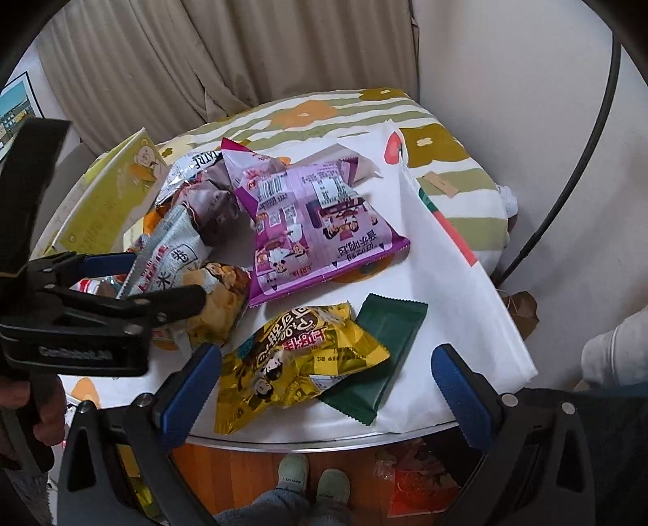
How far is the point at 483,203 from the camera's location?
46.0 centimetres

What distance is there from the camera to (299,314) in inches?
6.33

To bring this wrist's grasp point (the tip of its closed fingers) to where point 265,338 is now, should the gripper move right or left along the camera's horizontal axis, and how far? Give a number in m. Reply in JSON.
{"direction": "left", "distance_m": 0.042}

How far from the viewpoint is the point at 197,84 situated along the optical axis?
929mm

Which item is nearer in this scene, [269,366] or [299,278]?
[269,366]

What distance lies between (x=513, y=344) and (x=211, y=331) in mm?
196

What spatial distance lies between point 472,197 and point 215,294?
548 millimetres

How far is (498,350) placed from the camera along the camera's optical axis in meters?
0.11

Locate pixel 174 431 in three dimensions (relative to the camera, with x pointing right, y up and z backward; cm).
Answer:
(-5.0, -5.2, -6.0)

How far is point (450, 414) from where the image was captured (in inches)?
4.69

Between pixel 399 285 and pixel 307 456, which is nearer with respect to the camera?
pixel 399 285

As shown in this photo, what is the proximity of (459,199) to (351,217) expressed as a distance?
420mm

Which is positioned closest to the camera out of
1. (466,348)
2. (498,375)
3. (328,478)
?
(498,375)

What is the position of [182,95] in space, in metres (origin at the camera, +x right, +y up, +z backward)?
(-0.797, 1.016, -0.954)

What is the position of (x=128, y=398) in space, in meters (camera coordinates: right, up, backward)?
(-0.200, -0.126, -0.170)

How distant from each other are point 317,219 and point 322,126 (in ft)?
2.58

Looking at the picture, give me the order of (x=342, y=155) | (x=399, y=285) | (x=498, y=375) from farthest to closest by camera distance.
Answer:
(x=342, y=155)
(x=399, y=285)
(x=498, y=375)

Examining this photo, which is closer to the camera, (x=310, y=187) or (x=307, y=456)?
(x=310, y=187)

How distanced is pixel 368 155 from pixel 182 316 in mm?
310

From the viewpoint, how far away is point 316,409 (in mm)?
157

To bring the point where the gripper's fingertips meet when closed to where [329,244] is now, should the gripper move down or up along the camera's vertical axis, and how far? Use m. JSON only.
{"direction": "up", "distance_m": 0.060}

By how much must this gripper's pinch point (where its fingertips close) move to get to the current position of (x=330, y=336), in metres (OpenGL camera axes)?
(0.002, 0.001, -0.012)

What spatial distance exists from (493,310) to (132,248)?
297mm

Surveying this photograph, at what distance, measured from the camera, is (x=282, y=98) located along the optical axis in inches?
43.47

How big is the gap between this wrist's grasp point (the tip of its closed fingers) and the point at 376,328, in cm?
6.2

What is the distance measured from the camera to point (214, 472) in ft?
2.22

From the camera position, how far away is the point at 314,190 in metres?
0.18
